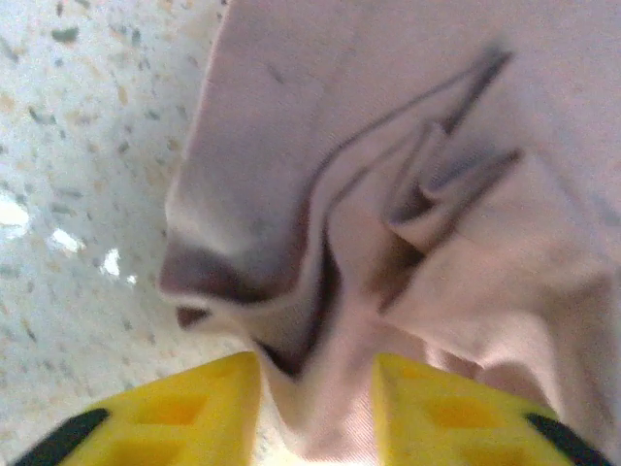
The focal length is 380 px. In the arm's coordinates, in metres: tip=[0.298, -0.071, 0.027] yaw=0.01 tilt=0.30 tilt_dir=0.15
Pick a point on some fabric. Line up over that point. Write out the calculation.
Fabric: pixel (382, 191)
Where the gripper would land: (315, 371)
Offset right in the picture ≈ 0.018 m
Offset up in the picture ≈ 0.042 m
Picture right, in the arm's axes = (cos(yaw), sin(yaw)) = (cos(0.01), sin(0.01)) = (1.000, 0.010)
Picture up, in the arm's axes = (-sin(yaw), cos(yaw)) = (-0.010, 1.000)
Move = offset right * picture right + offset up * picture up = 0.018 * (1.000, 0.010) + 0.042 * (-0.010, 1.000) = (0.018, 0.042) m
Target = tip + move = (0.298, -0.071) + (0.018, 0.042) = (0.316, -0.029) m
Distance to move = sqrt(0.018^2 + 0.042^2) = 0.046 m
Lined up before moving (within 0.02 m)? 0.046 >= 0.02, so no
